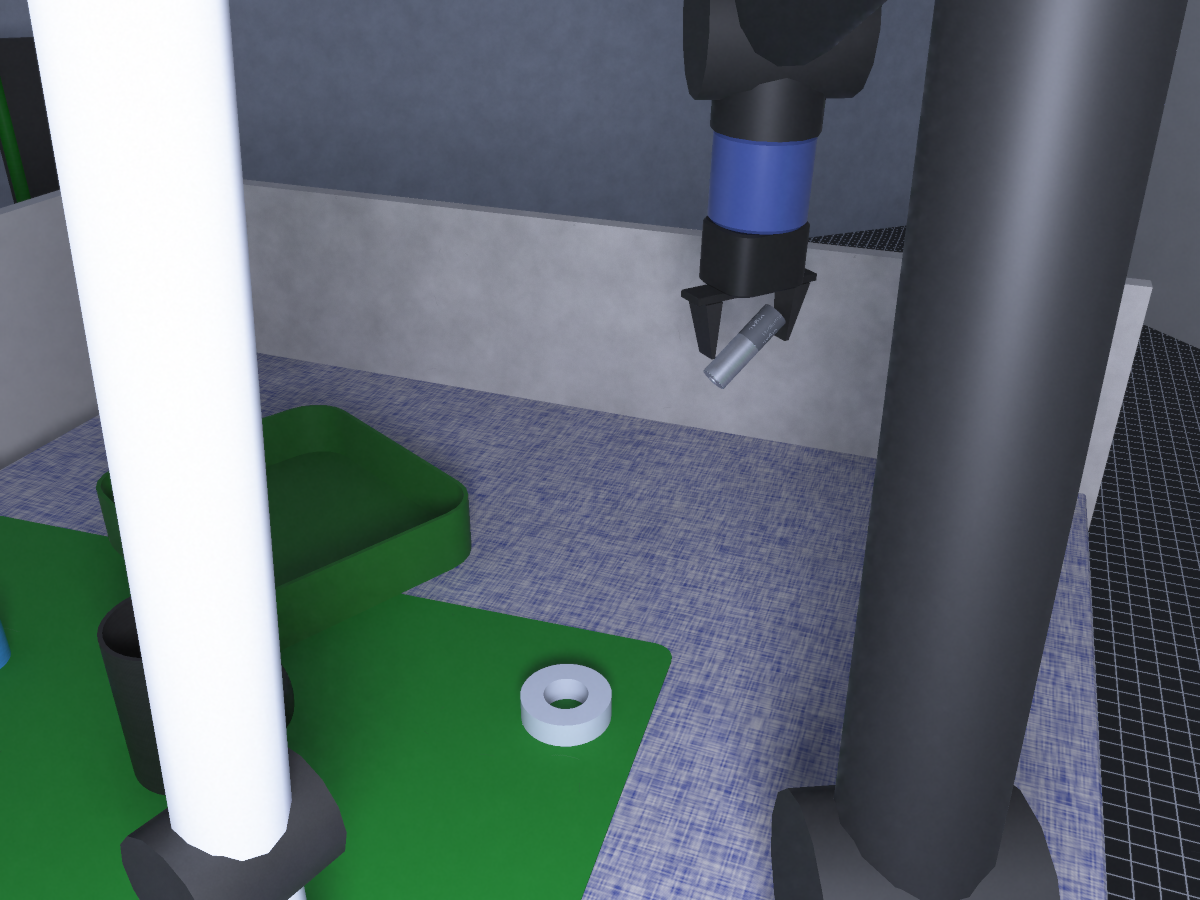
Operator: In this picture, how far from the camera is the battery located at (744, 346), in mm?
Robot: 796 millimeters
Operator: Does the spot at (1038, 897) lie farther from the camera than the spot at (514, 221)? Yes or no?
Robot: no
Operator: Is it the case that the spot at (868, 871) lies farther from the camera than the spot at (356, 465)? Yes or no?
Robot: no
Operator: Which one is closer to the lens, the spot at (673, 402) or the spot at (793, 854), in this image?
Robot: the spot at (793, 854)
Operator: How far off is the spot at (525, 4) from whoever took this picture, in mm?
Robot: 3088 millimeters
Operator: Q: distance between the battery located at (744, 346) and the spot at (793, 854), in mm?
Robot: 395 millimeters
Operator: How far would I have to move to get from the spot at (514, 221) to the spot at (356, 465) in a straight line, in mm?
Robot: 309 millimeters
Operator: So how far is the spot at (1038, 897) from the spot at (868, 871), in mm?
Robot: 76 millimeters
